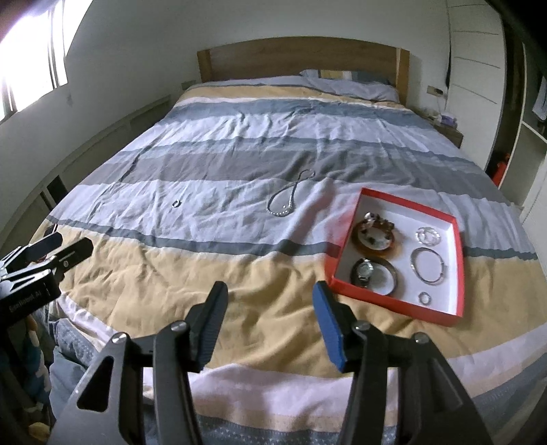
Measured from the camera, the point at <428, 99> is one hundred twenty-three centimetres away.
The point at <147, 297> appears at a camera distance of twenty-six centimetres.
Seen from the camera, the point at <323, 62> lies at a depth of one hundred twenty-six centimetres.
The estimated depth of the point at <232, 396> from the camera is seventeen centimetres.
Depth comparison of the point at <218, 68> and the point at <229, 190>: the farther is the point at <218, 68>.
